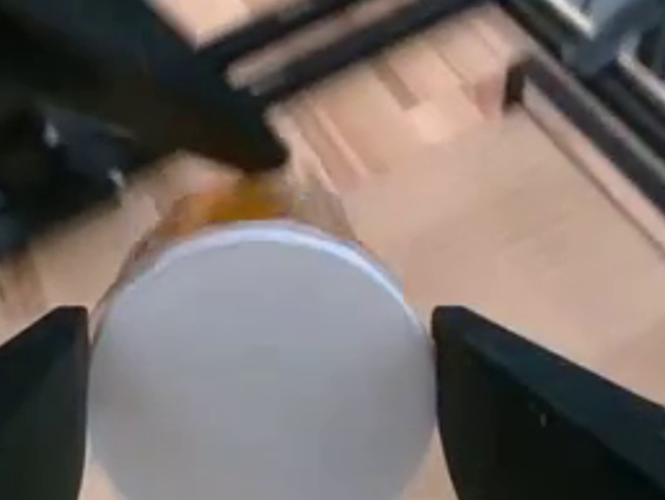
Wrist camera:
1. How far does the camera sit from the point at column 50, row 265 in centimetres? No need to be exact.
roughly 56 cm
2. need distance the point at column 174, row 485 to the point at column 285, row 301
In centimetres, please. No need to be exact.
roughly 3 cm
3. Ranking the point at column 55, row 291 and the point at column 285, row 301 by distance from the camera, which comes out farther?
the point at column 55, row 291
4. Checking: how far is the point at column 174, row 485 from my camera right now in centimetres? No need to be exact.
roughly 11 cm
